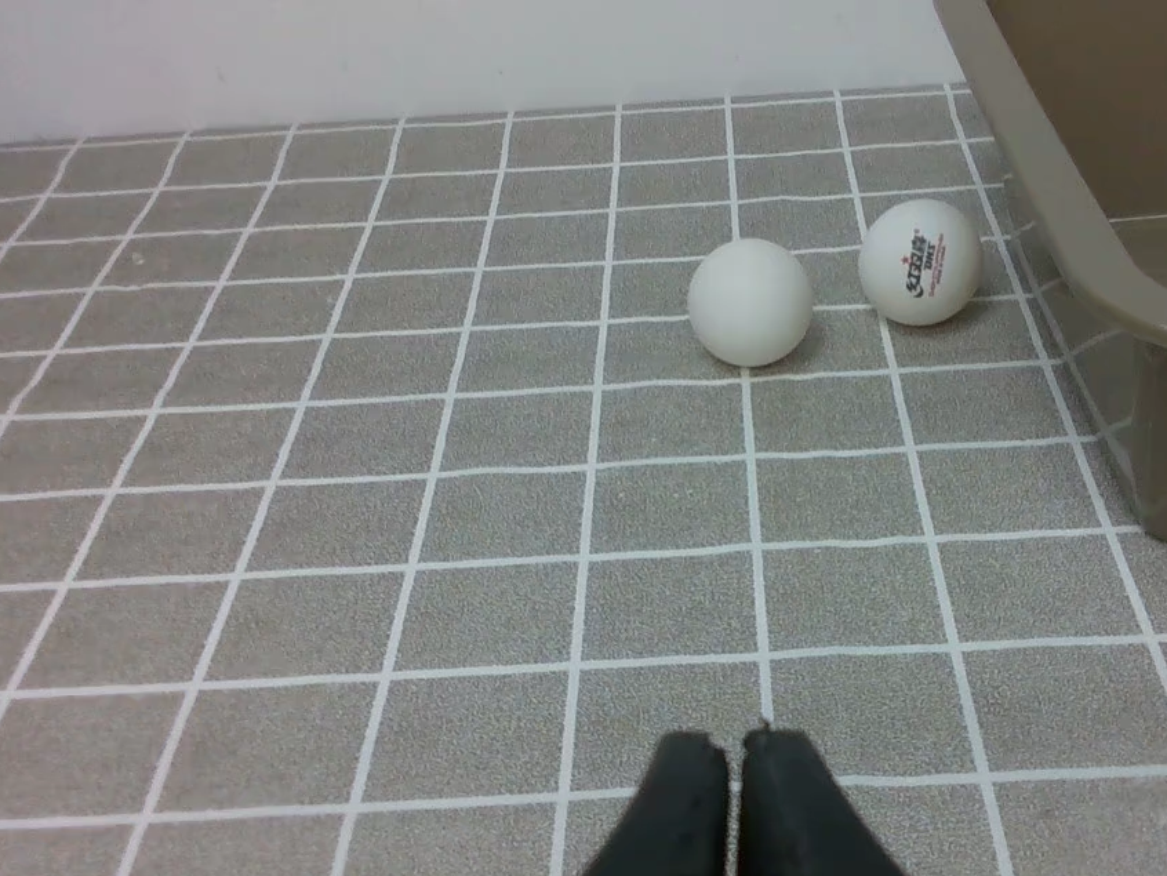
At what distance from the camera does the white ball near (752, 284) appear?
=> It's about 37.7 centimeters away.
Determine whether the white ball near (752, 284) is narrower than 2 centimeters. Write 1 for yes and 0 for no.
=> 0
